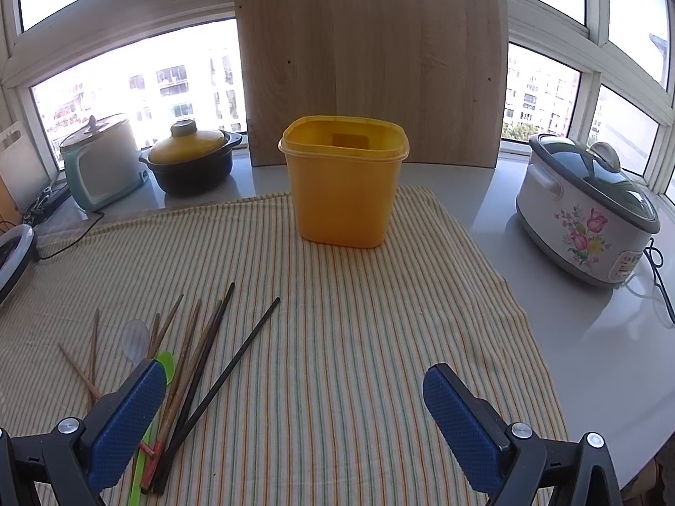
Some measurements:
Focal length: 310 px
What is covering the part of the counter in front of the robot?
A striped cloth is spread over the counter.

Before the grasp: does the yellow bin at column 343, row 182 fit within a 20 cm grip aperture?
yes

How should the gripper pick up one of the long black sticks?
Close the jaws gently across the middle of the stick, taking care not to disturb the other utensils beside it.

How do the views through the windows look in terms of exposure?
Very bright and partly washed out.

